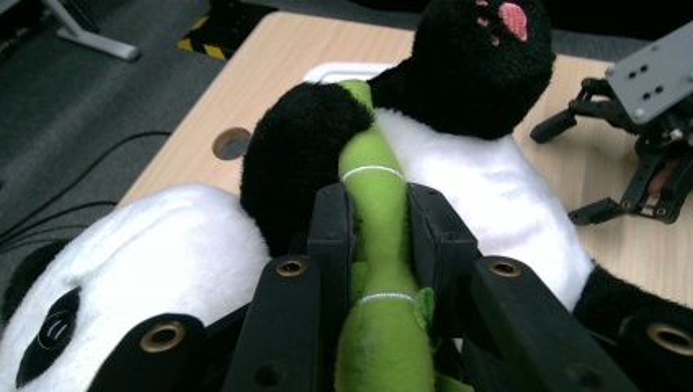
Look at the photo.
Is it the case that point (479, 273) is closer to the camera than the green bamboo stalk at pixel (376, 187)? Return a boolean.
true

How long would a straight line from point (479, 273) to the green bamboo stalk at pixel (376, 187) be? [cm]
approx. 4.4 centimeters

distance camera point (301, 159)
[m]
approx. 0.136 meters

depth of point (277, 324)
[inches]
approx. 2.3 inches

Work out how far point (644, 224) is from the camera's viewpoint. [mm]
approx. 321 millimeters

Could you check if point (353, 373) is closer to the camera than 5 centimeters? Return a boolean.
false

